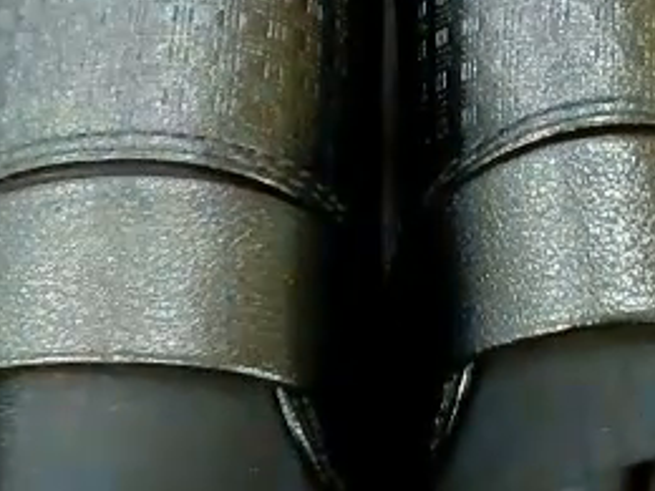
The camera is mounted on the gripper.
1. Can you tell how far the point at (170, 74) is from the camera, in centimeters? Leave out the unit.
11.3
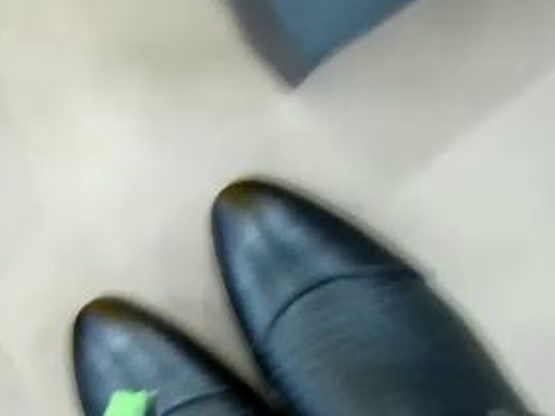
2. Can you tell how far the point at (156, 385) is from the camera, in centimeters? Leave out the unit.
28.6
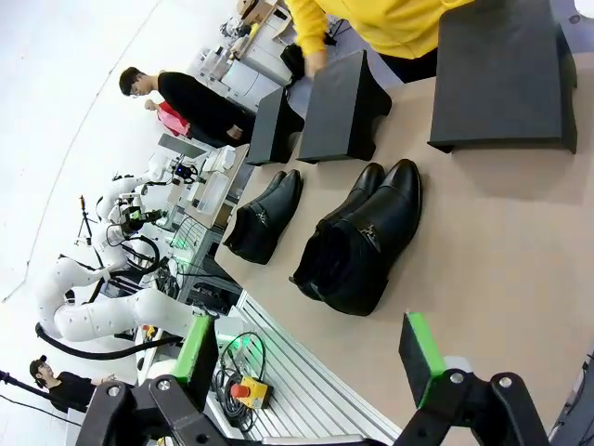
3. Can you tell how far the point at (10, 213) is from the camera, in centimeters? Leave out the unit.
375.1
